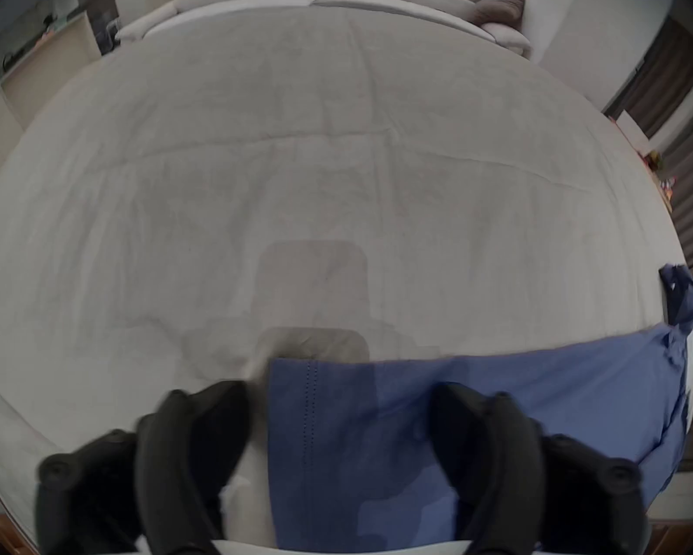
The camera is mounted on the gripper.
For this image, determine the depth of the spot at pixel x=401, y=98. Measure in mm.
175 mm
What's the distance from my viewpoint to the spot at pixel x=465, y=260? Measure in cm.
12.8 cm
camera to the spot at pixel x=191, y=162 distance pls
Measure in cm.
13.1 cm
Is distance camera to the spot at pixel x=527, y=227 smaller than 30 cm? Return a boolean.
true
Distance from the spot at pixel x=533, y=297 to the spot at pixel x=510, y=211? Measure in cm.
6.1 cm
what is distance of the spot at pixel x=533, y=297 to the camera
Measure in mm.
126 mm
